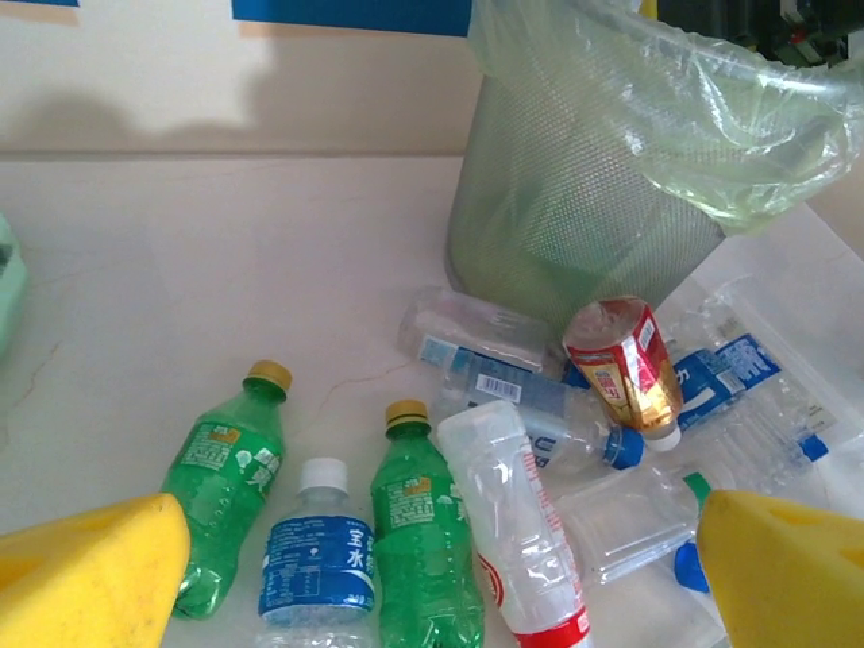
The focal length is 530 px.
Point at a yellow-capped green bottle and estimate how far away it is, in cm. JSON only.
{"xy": [223, 493], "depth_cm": 30.2}
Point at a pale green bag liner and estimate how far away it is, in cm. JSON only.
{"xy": [702, 122], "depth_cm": 27.3}
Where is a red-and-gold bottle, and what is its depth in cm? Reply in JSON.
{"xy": [624, 365], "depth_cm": 36.8}
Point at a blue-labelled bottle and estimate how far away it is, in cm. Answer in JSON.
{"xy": [317, 560], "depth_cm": 28.2}
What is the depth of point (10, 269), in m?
0.374
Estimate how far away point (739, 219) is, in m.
0.327
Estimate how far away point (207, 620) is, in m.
0.308
